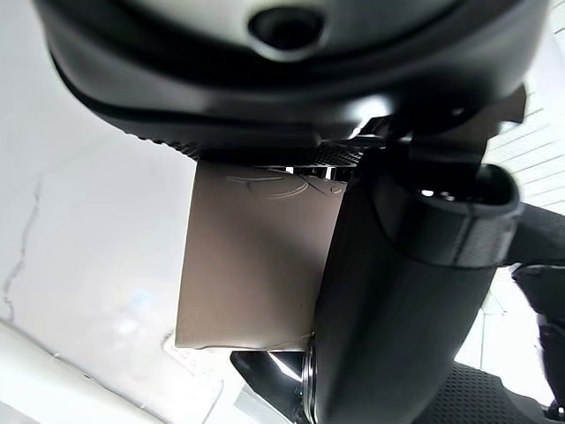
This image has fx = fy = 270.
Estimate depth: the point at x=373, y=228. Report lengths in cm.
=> I'd estimate 6.4 cm.
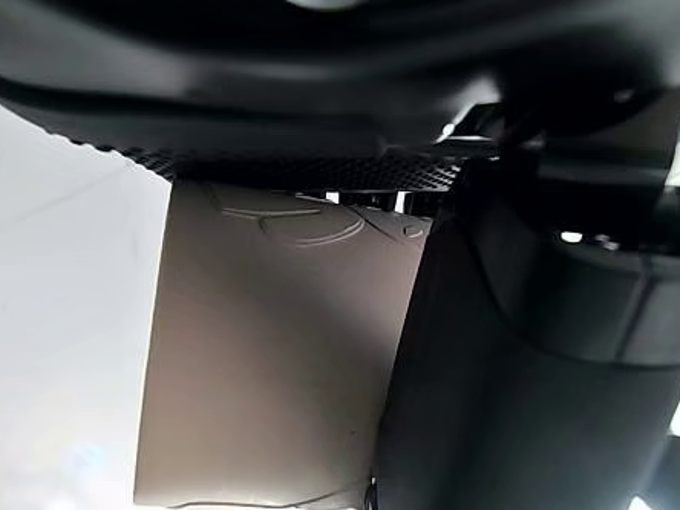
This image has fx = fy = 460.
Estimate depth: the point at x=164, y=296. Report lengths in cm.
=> I'd estimate 9.4 cm.
